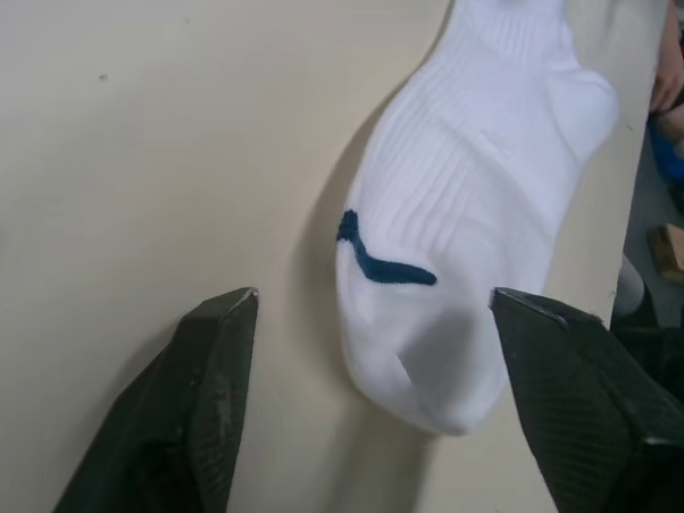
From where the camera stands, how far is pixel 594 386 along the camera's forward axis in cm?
6.3

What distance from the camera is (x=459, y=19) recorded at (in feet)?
0.607

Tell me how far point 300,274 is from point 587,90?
0.594ft

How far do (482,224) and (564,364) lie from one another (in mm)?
66

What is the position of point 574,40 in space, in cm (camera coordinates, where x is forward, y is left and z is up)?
(23.5, -12.2, 11.3)

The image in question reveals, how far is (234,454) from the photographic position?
0.073 metres

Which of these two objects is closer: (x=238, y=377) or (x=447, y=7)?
(x=238, y=377)

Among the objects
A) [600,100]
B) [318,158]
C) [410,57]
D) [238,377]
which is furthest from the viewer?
[600,100]

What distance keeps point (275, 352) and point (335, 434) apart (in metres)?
0.022

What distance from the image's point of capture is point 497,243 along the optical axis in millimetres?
130

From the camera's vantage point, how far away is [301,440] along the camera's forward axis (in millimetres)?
95

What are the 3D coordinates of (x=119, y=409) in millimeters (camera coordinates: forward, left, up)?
(59, 30, -21)

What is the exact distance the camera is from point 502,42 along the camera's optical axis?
194mm

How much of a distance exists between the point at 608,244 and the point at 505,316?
0.110m

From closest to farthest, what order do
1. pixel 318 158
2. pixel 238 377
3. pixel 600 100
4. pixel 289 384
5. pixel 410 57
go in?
pixel 238 377
pixel 289 384
pixel 318 158
pixel 410 57
pixel 600 100

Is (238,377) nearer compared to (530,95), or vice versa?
(238,377)

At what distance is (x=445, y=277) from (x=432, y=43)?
4.16 inches

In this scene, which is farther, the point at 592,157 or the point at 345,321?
the point at 592,157

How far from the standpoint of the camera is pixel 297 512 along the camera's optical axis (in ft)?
0.294

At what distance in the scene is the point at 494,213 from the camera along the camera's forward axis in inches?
5.36

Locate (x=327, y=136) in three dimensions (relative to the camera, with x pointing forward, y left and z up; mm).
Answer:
(128, 4, 34)

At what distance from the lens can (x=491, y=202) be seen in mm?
138

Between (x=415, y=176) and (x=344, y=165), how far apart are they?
0.020 meters
